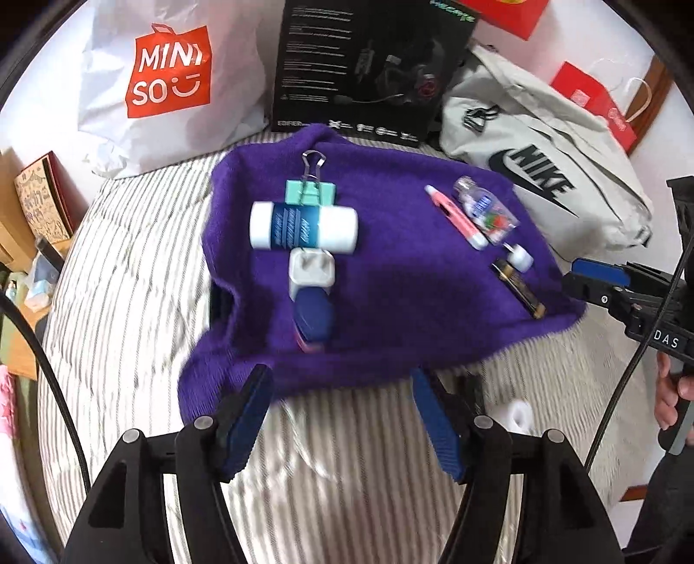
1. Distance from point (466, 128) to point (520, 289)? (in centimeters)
22.9 cm
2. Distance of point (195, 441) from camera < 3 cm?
No
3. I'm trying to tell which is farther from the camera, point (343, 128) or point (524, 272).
Point (343, 128)
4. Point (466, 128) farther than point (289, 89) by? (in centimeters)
4.6 cm
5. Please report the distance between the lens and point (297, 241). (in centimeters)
18.3 cm
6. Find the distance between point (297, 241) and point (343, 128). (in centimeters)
21.6 cm
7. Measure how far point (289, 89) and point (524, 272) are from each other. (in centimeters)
34.2 cm
